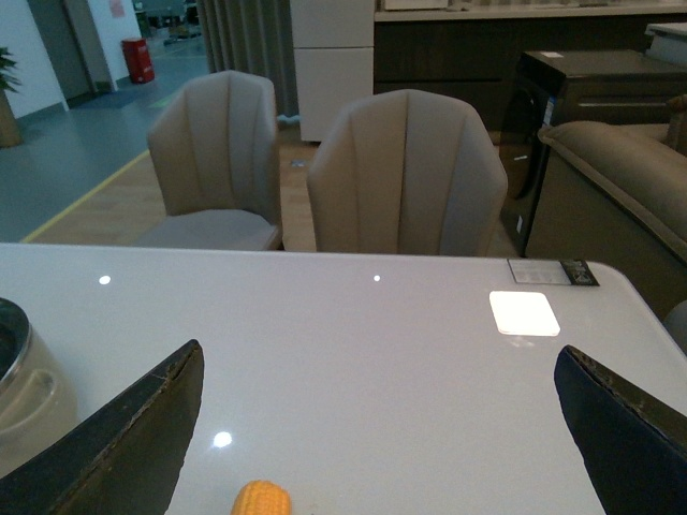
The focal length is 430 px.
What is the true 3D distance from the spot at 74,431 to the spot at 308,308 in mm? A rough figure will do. About 619 mm.
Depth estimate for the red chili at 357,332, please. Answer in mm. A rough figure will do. I can't find the red chili in this picture.
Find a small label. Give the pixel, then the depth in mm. 551,271, 763 mm
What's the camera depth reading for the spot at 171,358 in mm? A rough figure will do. About 89 mm.
